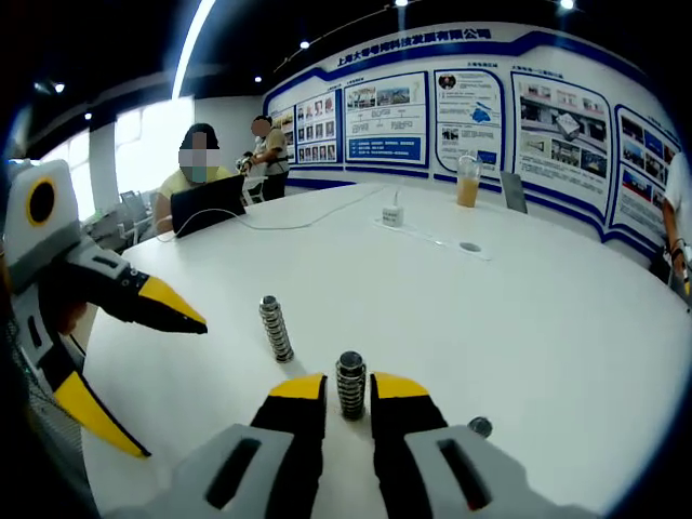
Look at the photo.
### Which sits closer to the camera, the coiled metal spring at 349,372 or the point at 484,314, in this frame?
The coiled metal spring at 349,372

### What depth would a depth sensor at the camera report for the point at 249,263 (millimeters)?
Approximately 329 millimeters

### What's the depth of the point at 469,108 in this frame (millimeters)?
Approximately 1450 millimeters

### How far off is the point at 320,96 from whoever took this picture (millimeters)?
Approximately 2602 millimeters

